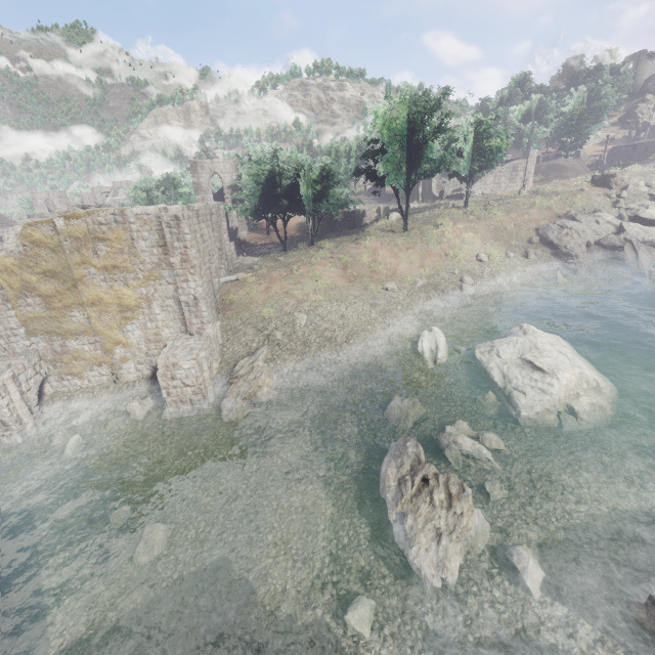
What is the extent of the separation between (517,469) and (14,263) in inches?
978

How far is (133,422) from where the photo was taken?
1711cm

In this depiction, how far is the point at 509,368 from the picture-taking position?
16.8 meters

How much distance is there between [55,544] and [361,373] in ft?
48.0

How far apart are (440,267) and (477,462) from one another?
20.4m

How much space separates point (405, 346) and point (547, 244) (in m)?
23.0

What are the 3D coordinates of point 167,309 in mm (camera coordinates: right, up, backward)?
(-9185, 1027, -18781)

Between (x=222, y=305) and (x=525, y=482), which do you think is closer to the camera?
(x=525, y=482)

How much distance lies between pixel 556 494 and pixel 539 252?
2747 centimetres

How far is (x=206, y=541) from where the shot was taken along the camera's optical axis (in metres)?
11.3

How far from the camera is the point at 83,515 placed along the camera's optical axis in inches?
512

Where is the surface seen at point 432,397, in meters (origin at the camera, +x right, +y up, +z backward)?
(5.30, -3.54, -16.53)

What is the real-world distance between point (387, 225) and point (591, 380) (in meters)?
26.3

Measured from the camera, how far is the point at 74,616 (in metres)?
9.93

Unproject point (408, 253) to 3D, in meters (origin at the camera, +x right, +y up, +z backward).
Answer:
(7.58, 6.91, -30.52)

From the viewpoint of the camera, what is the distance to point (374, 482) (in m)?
12.5

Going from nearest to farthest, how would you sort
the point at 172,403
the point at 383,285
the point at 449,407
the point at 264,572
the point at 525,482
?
1. the point at 264,572
2. the point at 525,482
3. the point at 449,407
4. the point at 172,403
5. the point at 383,285

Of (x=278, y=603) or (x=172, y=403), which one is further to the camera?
(x=172, y=403)

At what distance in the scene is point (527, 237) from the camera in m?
33.4

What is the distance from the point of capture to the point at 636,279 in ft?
87.0

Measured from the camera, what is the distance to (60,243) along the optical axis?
16406 millimetres

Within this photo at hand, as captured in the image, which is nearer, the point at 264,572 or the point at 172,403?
the point at 264,572

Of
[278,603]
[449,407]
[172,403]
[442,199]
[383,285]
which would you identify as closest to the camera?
[278,603]
